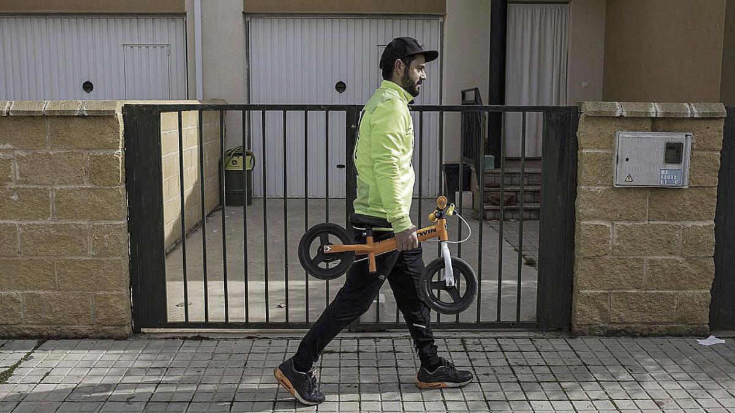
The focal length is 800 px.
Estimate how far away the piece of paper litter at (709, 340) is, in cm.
570.3
